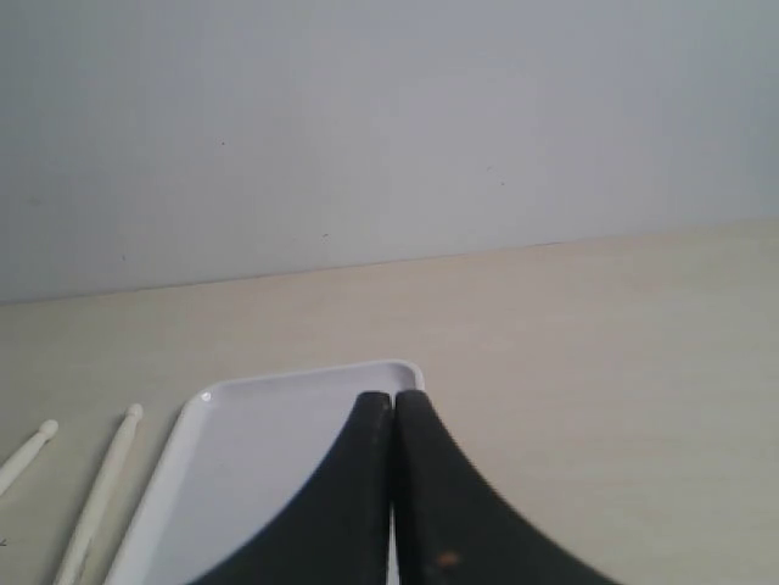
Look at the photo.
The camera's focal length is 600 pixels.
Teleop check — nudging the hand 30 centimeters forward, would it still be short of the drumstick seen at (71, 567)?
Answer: no
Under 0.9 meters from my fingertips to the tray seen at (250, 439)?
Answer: yes
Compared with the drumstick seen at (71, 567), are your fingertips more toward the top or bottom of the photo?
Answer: top
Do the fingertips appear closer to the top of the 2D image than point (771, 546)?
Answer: yes
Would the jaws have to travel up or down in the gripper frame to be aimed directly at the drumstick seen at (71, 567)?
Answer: down
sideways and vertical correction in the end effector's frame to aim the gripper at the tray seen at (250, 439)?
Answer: left 10.1 centimeters, down 20.2 centimeters
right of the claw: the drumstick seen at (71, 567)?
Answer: no
